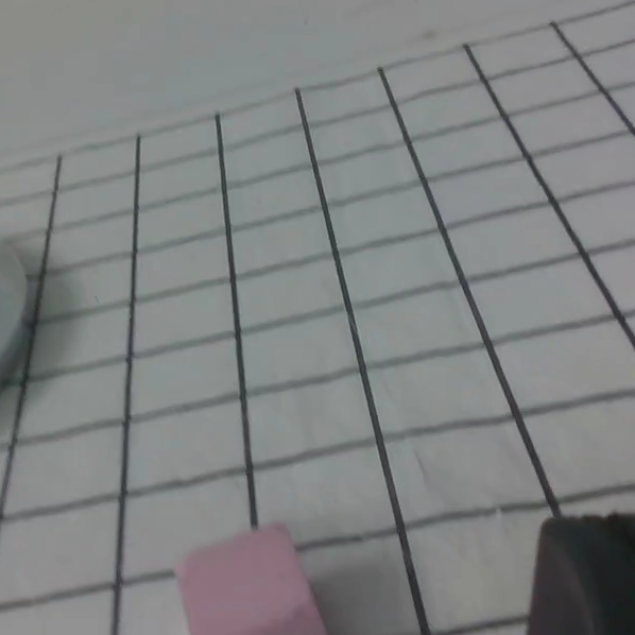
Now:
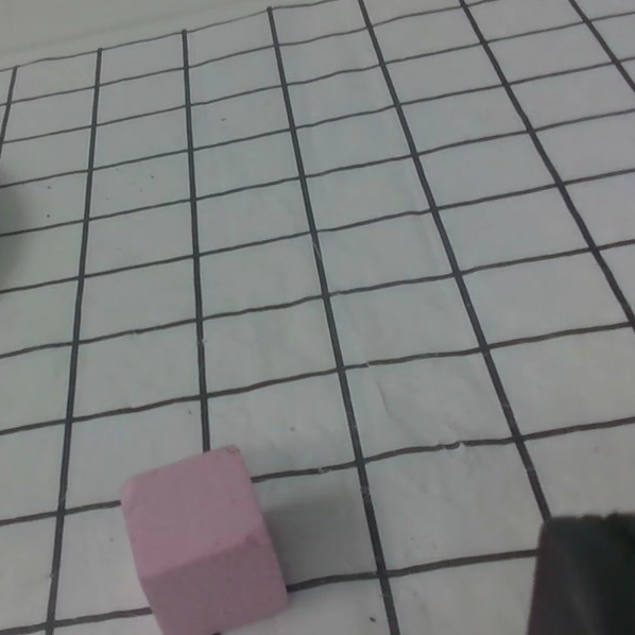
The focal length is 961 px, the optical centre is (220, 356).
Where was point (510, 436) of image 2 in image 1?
[545, 501]
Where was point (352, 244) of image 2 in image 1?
[385, 318]
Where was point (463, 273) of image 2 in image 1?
[494, 343]
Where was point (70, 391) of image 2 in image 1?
[123, 467]
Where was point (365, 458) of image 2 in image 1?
[406, 524]
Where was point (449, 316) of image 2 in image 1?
[482, 386]
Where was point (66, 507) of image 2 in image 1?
[123, 578]
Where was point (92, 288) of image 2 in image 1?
[141, 368]
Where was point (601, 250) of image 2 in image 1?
[626, 317]
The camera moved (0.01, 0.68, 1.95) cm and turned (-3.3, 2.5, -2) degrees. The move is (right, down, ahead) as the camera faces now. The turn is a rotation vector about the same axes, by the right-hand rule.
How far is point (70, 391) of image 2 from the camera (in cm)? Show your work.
In image 1: (123, 467)
Lens distortion: small
Corrected for the turn = (123, 467) rotated by (3.3, -2.5, 2) degrees = (78, 407)
Shift in y = 407 − 391 = 16 px
Pixels from centre = 407 − 356 = 51 px
Depth = (focal length × move down − pixels from centre × move ahead) ÷ shift = (961 × 0.68 − 51 × 1.95) ÷ 16 = (653.48 − 99.45) ÷ 16 = 554.03 ÷ 16 = 34.6 cm
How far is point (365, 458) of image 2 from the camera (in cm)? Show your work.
In image 1: (406, 524)
Lens distortion: small
Corrected for the turn = (406, 524) rotated by (3.3, -2.5, 2) degrees = (357, 472)
Shift in y = 472 − 458 = 14 px
Pixels from centre = 472 − 356 = 116 px
Depth = (focal length × move down − pixels from centre × move ahead) ÷ shift = (961 × 0.68 − 116 × 1.95) ÷ 14 = (653.48 − 226.2) ÷ 14 = 427.28 ÷ 14 = 30.5 cm
